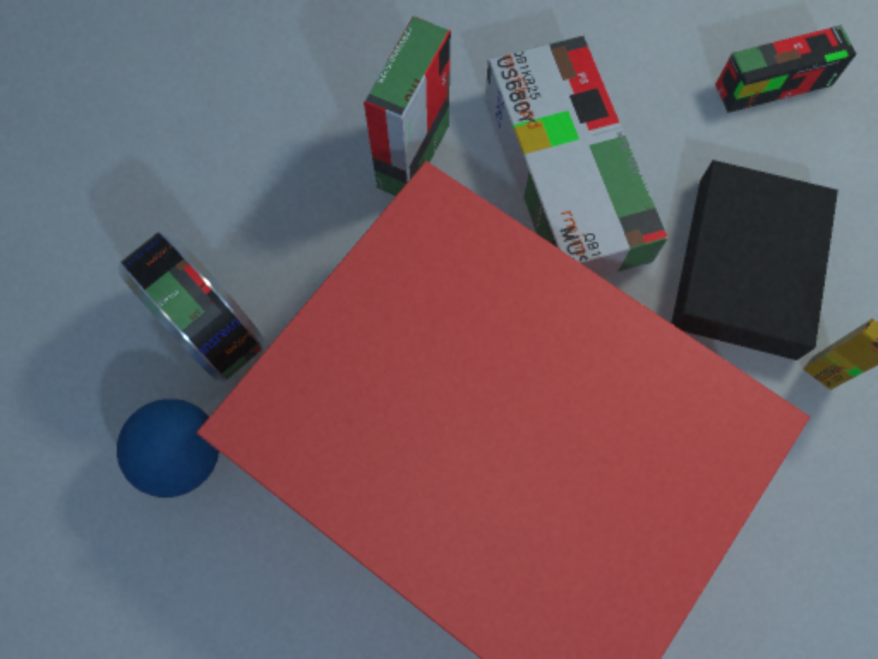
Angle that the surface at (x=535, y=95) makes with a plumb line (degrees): 90
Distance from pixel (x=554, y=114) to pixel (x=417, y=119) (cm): 9
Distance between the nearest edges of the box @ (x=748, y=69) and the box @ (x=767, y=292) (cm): 5
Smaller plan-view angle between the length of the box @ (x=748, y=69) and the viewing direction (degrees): 74
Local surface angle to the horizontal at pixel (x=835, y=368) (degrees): 90
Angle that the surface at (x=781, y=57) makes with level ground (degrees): 0
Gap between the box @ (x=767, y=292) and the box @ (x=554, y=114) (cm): 2
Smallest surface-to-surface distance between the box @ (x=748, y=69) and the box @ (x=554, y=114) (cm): 9
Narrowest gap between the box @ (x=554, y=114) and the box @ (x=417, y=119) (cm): 3
